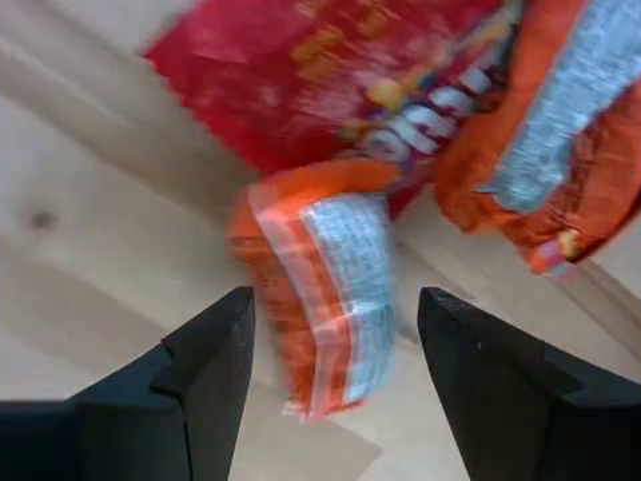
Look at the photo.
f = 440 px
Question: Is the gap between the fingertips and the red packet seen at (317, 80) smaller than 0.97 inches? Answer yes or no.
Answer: no

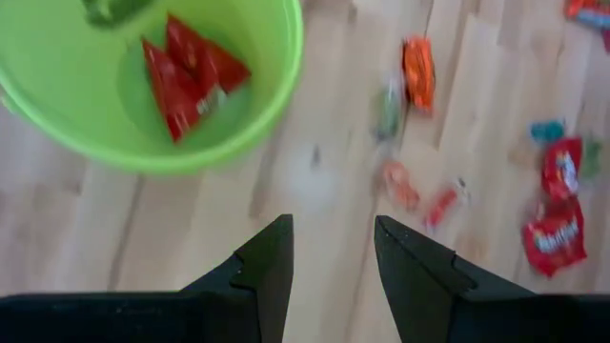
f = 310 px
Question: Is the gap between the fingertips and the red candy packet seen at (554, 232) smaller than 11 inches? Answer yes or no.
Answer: no

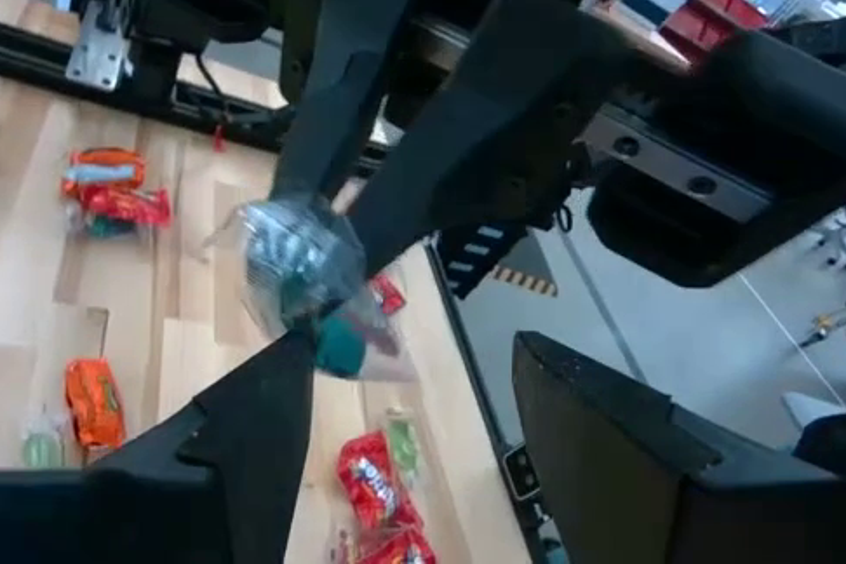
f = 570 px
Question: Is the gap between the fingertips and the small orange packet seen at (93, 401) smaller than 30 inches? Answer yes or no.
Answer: yes

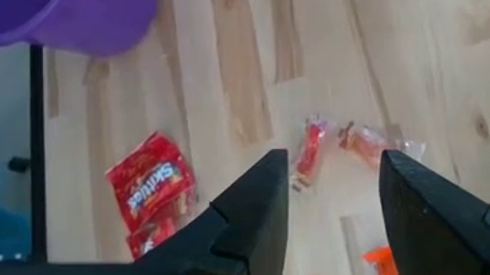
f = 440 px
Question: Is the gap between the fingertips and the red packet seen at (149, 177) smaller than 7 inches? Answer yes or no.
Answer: no

